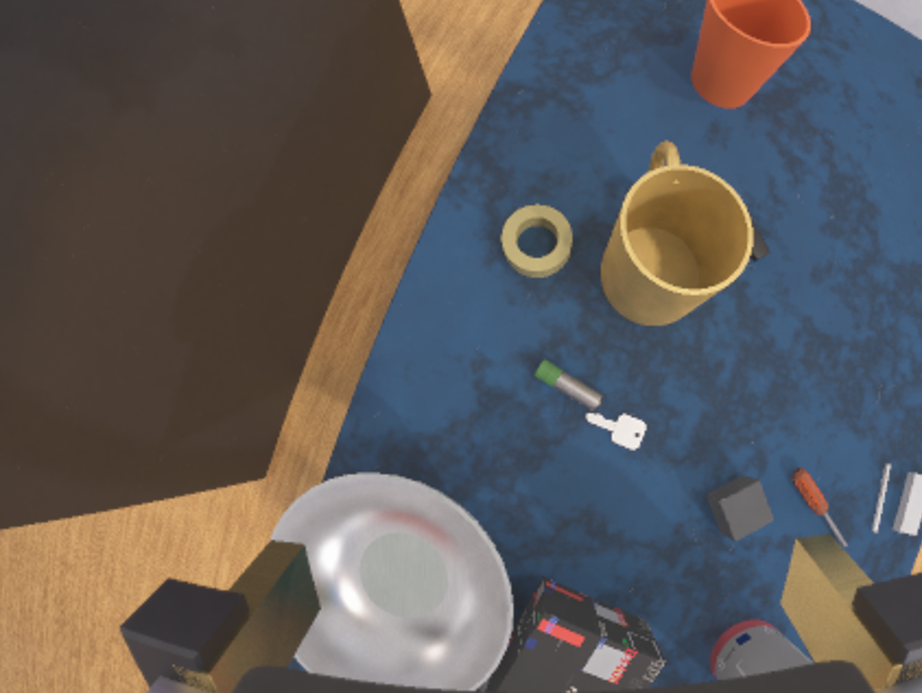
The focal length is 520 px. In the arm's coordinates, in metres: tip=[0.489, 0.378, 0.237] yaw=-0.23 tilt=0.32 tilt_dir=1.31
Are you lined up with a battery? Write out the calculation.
Battery: pixel (569, 385)
Going straight down, the gripper lands at: (545, 462)
Gap right in the picture ≈ 0.018 m
Gap up in the picture ≈ 0.056 m
Picture right, in the arm's axes = (cos(yaw), sin(yaw)) = (cos(-0.23), sin(-0.23)) = (0.974, -0.228)
Picture up, in the arm's axes = (-sin(yaw), cos(yaw)) = (0.228, 0.974)
Move = gap right * picture right + gap up * picture up = 0.018 * (0.974, -0.228) + 0.056 * (0.228, 0.974) = (0.030, 0.050) m
Target = tip + move = (0.489, 0.378) + (0.030, 0.050) = (0.519, 0.428) m
Length of the move = sqrt(0.030^2 + 0.050^2) = 0.058 m
Lined up (within 0.02 m)? 0.058 >= 0.02, so no
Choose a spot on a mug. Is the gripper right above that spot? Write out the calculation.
Mug: pixel (674, 241)
Going straight down, the gripper lands at: (545, 462)
Gap right in the picture ≈ 0.103 m
Gap up in the picture ≈ 0.167 m
Picture right, in the arm's axes = (cos(yaw), sin(yaw)) = (cos(-0.23), sin(-0.23)) = (0.974, -0.228)
Picture up, in the arm's axes = (-sin(yaw), cos(yaw)) = (0.228, 0.974)
Move = gap right * picture right + gap up * picture up = 0.103 * (0.974, -0.228) + 0.167 * (0.228, 0.974) = (0.138, 0.139) m
Target = tip + move = (0.489, 0.378) + (0.138, 0.139) = (0.627, 0.517) m
Length of the move = sqrt(0.138^2 + 0.139^2) = 0.196 m
Lined up (within 0.02 m)? 0.196 >= 0.02, so no
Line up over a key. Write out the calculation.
Key: pixel (621, 429)
Going straight down, the gripper lands at: (545, 462)
Gap right in the picture ≈ 0.056 m
Gap up in the picture ≈ 0.023 m
Picture right, in the arm's axes = (cos(yaw), sin(yaw)) = (cos(-0.23), sin(-0.23)) = (0.974, -0.228)
Picture up, in the arm's axes = (-sin(yaw), cos(yaw)) = (0.228, 0.974)
Move = gap right * picture right + gap up * picture up = 0.056 * (0.974, -0.228) + 0.023 * (0.228, 0.974) = (0.060, 0.010) m
Target = tip + move = (0.489, 0.378) + (0.060, 0.010) = (0.549, 0.388) m
Length of the move = sqrt(0.060^2 + 0.010^2) = 0.061 m
Lined up before the move (within 0.02 m)? 0.061 >= 0.02, so no
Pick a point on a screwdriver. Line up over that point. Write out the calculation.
Screwdriver: pixel (816, 499)
Going straight down, the gripper lands at: (545, 462)
Gap right in the picture ≈ 0.211 m
Gap up in the picture ≈ -0.038 m
Picture right, in the arm's axes = (cos(yaw), sin(yaw)) = (cos(-0.23), sin(-0.23)) = (0.974, -0.228)
Picture up, in the arm's axes = (-sin(yaw), cos(yaw)) = (0.228, 0.974)
Move = gap right * picture right + gap up * picture up = 0.211 * (0.974, -0.228) + (-0.038) * (0.228, 0.974) = (0.197, -0.085) m
Target = tip + move = (0.489, 0.378) + (0.197, -0.085) = (0.686, 0.293) m
Length of the move = sqrt(0.197^2 + (-0.085)^2) = 0.215 m
Lined up before the move (within 0.02 m)? 0.215 >= 0.02, so no
